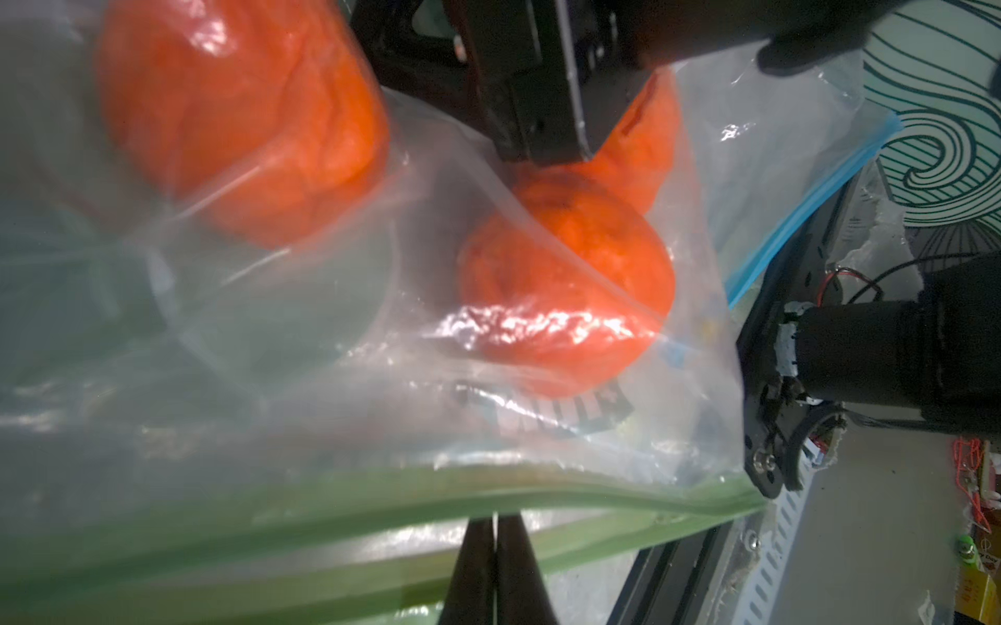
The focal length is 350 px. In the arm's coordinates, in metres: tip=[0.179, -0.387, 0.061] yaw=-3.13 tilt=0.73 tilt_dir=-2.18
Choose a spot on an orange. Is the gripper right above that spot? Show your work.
Orange: at (241, 98)
Where the gripper would land: (438, 462)
Gap right in the image ≈ -0.061 m
Gap up in the image ≈ 0.088 m
Image right, in the arm's axes = (cos(yaw), sin(yaw)) = (cos(-3.13), sin(-3.13)) = (-1.000, -0.012)
Image up, in the arm's axes = (-sin(yaw), cos(yaw)) = (0.012, -1.000)
Move = gap right × image right + gap up × image up = -0.061 × (-1.000, -0.012) + 0.088 × (0.012, -1.000) = (0.062, -0.087) m
New position = tip + move = (0.179, -0.387) + (0.062, -0.087) = (0.241, -0.474) m
Length of the move = √(0.062² + (-0.087)²) = 0.107 m
Lined up (within 0.02 m)? 0.107 ≥ 0.02, so no
